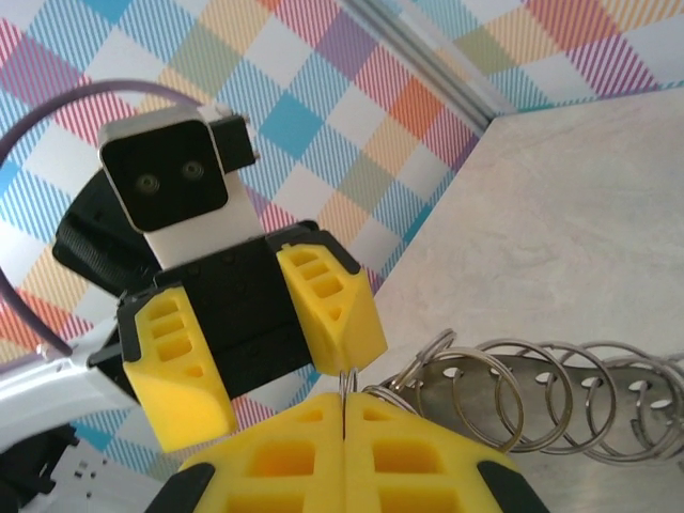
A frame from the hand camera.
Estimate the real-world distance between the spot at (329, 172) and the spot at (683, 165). Looks like 52 centimeters.
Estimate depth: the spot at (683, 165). The depth is 42 centimeters.
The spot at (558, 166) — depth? Approximately 57 centimeters.
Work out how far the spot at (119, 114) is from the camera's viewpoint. It's roughly 67 centimeters from the lens.
